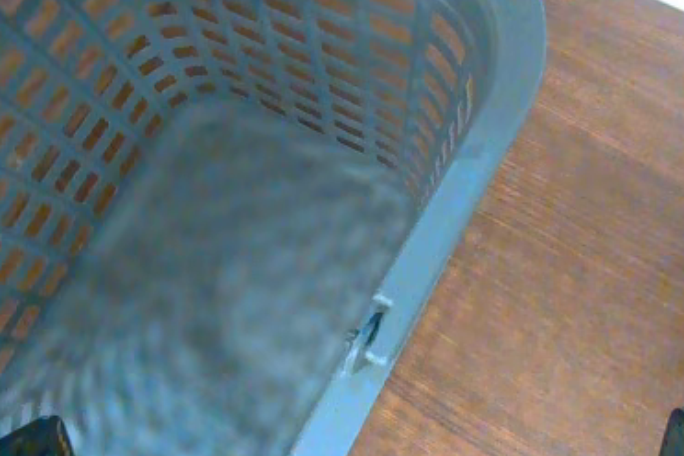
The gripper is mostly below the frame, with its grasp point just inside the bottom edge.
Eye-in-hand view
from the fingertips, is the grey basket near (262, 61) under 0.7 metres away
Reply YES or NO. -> YES
